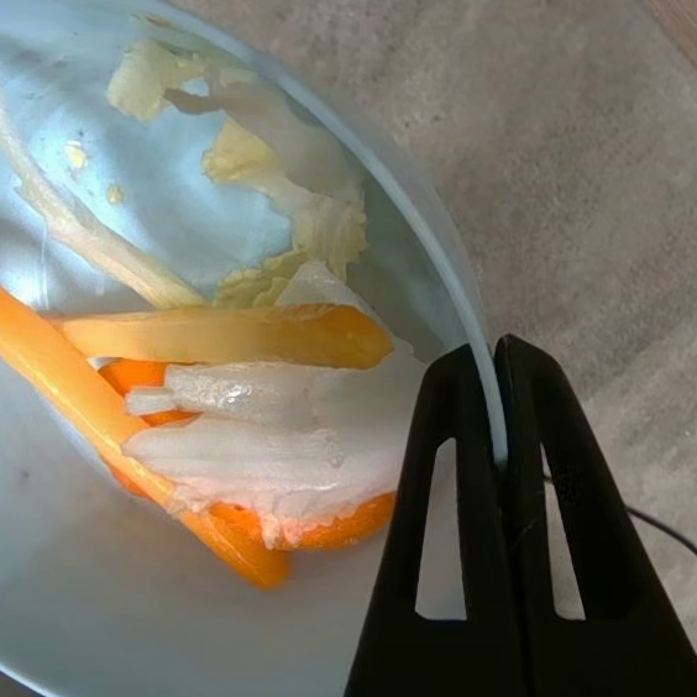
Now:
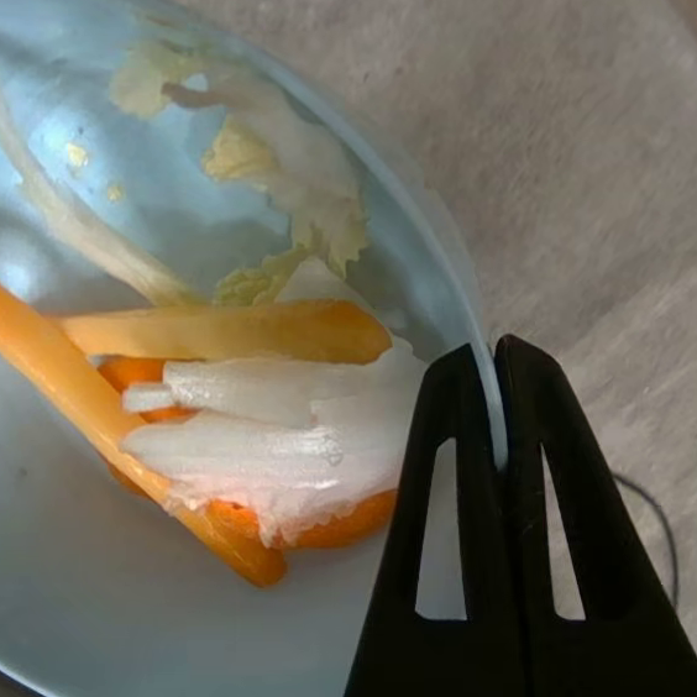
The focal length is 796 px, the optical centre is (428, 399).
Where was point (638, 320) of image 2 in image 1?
[674, 359]
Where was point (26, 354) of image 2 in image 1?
moved
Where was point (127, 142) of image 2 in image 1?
moved
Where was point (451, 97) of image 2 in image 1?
[485, 141]
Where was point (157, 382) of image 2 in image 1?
moved
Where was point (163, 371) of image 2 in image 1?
moved
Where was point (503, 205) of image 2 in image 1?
[536, 243]
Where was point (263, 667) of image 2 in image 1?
moved
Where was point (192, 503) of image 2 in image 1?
moved
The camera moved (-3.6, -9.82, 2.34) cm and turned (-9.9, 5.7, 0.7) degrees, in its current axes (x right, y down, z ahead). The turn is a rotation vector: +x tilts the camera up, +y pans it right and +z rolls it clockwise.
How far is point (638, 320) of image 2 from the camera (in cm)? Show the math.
In image 1: (674, 359)
Lens distortion: small
Corrected for the turn = (674, 359) rotated by (9.9, -5.7, -0.7) degrees = (593, 219)
Parallax in y = 219 - 320 = -101 px
Pixels from centre = 219 - 399 = -180 px
Depth = (focal length · move down - pixels from centre · move ahead) / parallax = (796 · (-9.82) - (-180) · 2.34) / (-101) = (-7816.72 - (-421.2)) / (-101) = -7395.52 / (-101) = 73.2 cm
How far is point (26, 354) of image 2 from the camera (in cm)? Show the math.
In image 1: it moved, so can't triangulate
Depth by eye ≈ 12.9 cm
